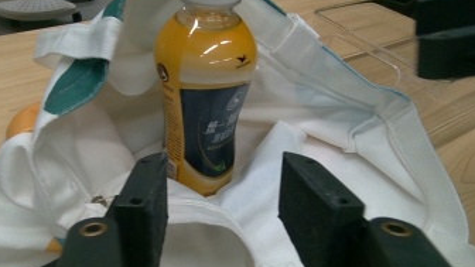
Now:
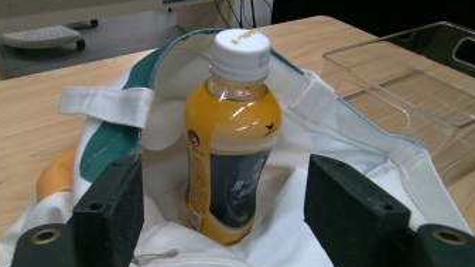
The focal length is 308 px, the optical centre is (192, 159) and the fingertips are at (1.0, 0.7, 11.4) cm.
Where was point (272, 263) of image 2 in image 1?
[247, 211]
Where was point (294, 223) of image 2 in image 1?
[272, 173]
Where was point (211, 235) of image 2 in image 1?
[188, 184]
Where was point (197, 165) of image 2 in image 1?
[168, 106]
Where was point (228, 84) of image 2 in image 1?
[198, 9]
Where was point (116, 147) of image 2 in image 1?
[83, 83]
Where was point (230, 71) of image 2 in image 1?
out of view
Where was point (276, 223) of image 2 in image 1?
[253, 172]
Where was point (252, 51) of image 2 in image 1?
out of view
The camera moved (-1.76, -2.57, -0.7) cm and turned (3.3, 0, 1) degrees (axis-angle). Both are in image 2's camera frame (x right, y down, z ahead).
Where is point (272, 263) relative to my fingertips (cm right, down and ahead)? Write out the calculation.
Match in image 1: (247, 211)
Lens distortion: small
Corrected for the turn = (247, 211) rotated by (-3.3, 0, -1) degrees = (249, 228)
Parallax in y = 228 - 263 = -35 px
Pixels from centre = 228 - 159 = 69 px
Depth = (focal length · move down - pixels from centre · move ahead) / parallax = (308 · (-2.57) - 69 · (-0.7)) / (-35) = (-791.56 - (-48.3)) / (-35) = -743.26 / (-35) = 21.2 cm
Right of the camera = (x - centre x) · depth / focal length = (272 - 192) · 21.2 / 308 = 5.5 cm
Down from the camera = (y - centre y) · depth / focal length = (263 - 159) · 21.2 / 308 = 7.2 cm
From the fingertips = (right, down, depth) - fingertips = (5.5, 7.2, 21.2) - (1.0, 0.7, 11.4) = (4.5, 6.5, 9.8) cm
If I closed now, would that point be between the fingertips? no
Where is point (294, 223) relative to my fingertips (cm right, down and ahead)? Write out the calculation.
Match in image 1: (272, 173)
Lens distortion: small
Corrected for the turn = (272, 173) rotated by (-3.3, 0, -1) degrees = (273, 189)
Parallax in y = 189 - 223 = -34 px
Pixels from centre = 189 - 159 = 30 px
Depth = (focal length · move down - pixels from centre · move ahead) / parallax = (308 · (-2.57) - 30 · (-0.7)) / (-34) = (-791.56 - (-21)) / (-34) = -770.56 / (-34) = 22.7 cm
Right of the camera = (x - centre x) · depth / focal length = (294 - 192) · 22.7 / 308 = 7.5 cm
Down from the camera = (y - centre y) · depth / focal length = (223 - 159) · 22.7 / 308 = 4.7 cm
From the fingertips = (right, down, depth) - fingertips = (7.5, 4.7, 22.7) - (1.0, 0.7, 11.4) = (6.5, 4.0, 11.3) cm
If I closed now, would that point be between the fingertips? no
